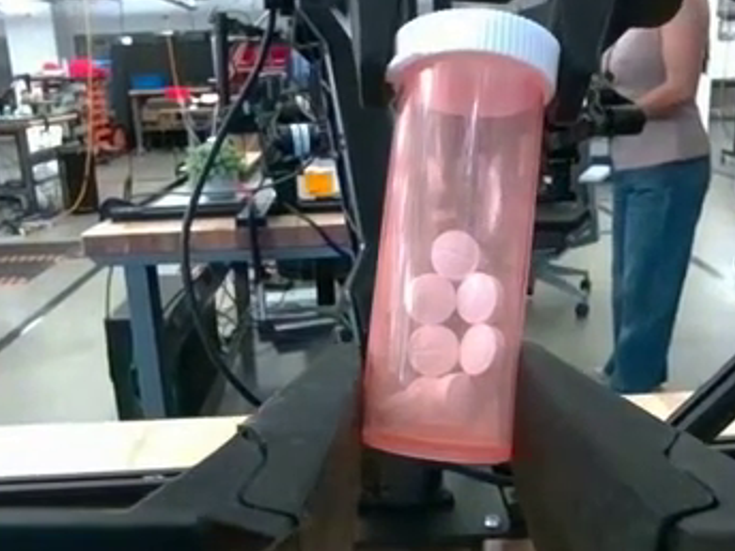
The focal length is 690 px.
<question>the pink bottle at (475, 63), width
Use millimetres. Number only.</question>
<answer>23</answer>
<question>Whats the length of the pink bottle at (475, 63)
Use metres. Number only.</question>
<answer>0.072</answer>
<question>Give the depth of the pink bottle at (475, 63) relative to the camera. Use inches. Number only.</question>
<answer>4.4</answer>
